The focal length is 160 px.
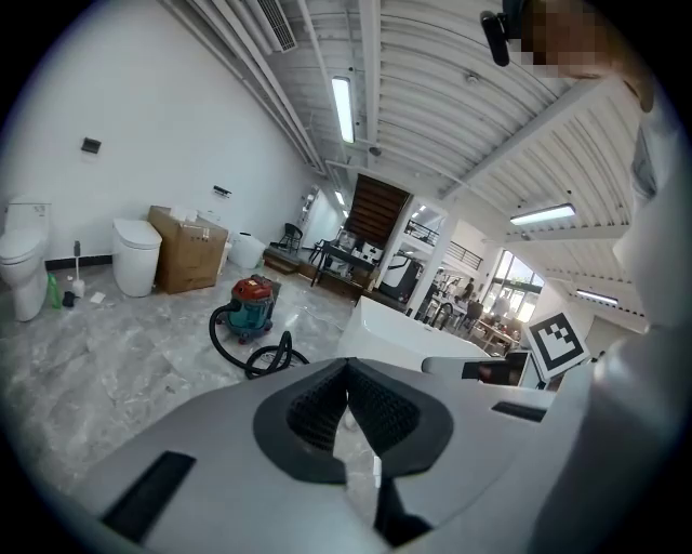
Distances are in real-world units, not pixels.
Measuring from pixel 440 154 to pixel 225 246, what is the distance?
10.934 feet

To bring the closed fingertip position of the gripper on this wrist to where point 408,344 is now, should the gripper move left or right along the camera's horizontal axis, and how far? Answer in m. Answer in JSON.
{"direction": "right", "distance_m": 0.349}

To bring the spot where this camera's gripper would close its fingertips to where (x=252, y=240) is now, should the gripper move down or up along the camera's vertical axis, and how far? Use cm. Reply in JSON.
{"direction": "up", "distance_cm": 64.2}

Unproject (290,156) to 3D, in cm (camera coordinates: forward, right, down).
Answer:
(289.1, -115.8, -251.9)

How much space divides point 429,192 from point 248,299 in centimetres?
369.6

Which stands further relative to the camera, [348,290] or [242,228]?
[348,290]

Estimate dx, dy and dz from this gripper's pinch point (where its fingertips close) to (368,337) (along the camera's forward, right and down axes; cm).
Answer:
(74.0, 11.4, 27.6)

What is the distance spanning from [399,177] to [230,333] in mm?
3779

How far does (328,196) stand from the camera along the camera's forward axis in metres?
5.434

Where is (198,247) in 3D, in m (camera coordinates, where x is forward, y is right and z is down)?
(1.176, -1.331, -0.263)

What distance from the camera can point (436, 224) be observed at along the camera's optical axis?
3.870 meters

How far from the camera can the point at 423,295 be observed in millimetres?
3340

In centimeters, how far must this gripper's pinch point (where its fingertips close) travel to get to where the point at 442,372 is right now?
14.2

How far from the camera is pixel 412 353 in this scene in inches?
32.01

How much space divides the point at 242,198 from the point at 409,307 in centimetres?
385.4

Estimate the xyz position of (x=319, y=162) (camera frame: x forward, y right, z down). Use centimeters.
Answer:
(330.4, -59.9, -261.1)

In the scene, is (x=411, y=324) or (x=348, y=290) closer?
(x=411, y=324)

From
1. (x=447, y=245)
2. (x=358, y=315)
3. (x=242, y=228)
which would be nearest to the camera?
(x=358, y=315)

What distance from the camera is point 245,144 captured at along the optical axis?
1816mm

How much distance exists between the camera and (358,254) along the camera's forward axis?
3294mm

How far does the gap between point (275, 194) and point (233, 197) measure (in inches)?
43.97

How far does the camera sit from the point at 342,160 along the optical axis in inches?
125.96

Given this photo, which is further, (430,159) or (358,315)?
(430,159)

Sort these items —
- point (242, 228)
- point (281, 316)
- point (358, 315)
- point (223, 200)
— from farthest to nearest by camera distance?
point (242, 228), point (223, 200), point (281, 316), point (358, 315)

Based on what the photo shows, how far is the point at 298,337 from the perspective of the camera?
1.448 meters

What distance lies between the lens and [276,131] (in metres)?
2.175

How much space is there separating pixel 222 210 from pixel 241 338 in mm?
2101
